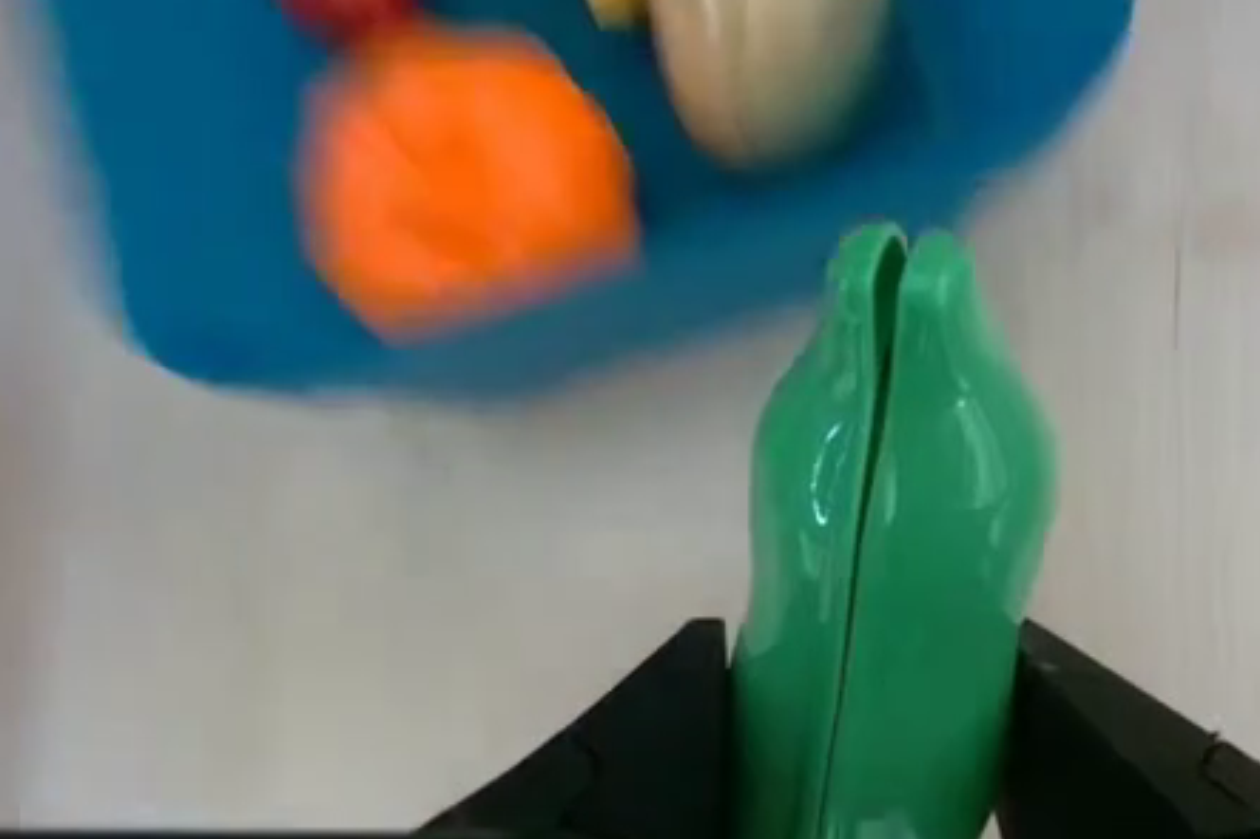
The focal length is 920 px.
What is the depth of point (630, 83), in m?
0.170
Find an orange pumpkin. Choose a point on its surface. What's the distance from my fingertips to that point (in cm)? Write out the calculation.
Where the fingertips would meet: pixel (842, 670), depth ≈ 11.0 cm
Orange pumpkin: pixel (467, 157), depth ≈ 12.9 cm
Forward = object depth - fingertip depth = 12.9 - 11.0 = 1.9 cm
Right of the fingertips ≈ -5.1 cm
Down from the fingertips ≈ -6.9 cm
Straight-line distance = √(forward² + right² + down²) = √(1.9² + (-5.1)² + (-6.9)²) = 8.8 cm
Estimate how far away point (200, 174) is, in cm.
13.1
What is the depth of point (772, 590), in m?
0.081
